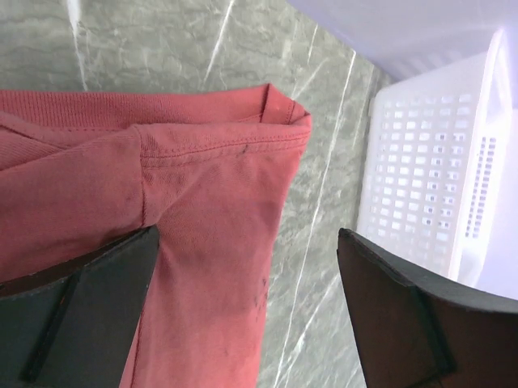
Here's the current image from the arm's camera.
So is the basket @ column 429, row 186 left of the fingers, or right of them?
right
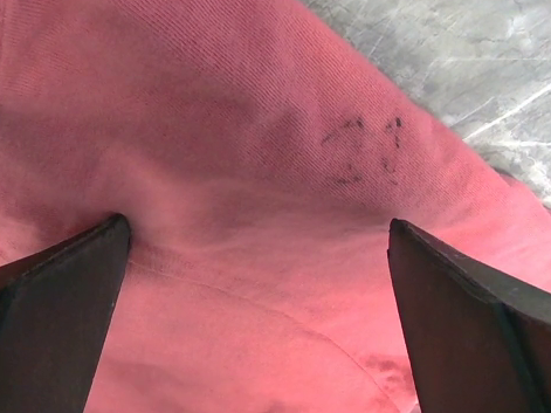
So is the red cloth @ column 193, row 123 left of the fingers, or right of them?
left
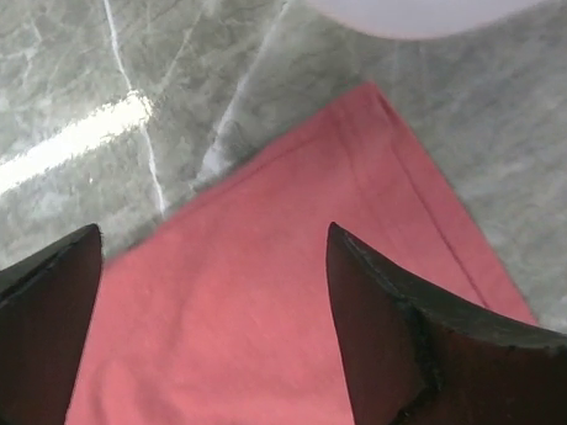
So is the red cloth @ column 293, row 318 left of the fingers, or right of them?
right
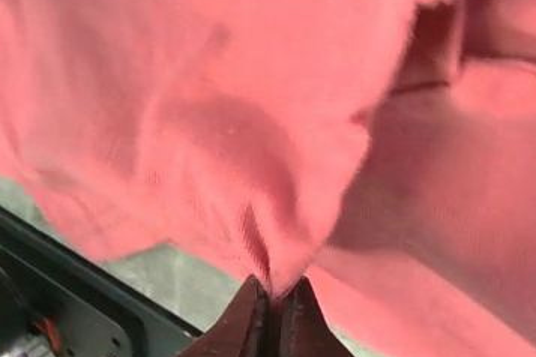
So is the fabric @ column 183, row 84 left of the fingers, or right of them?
left
